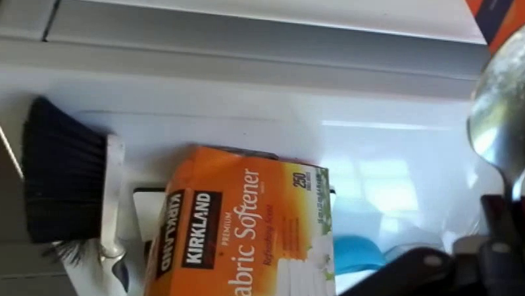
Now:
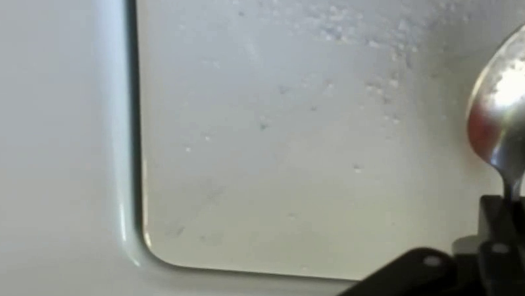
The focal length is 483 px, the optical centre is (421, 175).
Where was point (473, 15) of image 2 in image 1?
out of view
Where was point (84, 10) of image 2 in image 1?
out of view
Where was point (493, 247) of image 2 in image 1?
on the gripper
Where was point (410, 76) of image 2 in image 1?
out of view
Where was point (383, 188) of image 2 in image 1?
out of view
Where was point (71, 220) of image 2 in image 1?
out of view
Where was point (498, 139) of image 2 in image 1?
moved
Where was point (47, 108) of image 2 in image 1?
out of view
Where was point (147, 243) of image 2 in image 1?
out of view
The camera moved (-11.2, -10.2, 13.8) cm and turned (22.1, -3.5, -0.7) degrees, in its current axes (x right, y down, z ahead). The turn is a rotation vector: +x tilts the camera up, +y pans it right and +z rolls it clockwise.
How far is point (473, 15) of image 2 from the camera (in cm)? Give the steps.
Same point in image 1: out of view, so can't triangulate
Depth ≈ 14.5 cm
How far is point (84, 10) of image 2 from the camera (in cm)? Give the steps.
Same point in image 1: out of view, so can't triangulate
Depth ≈ 12.9 cm
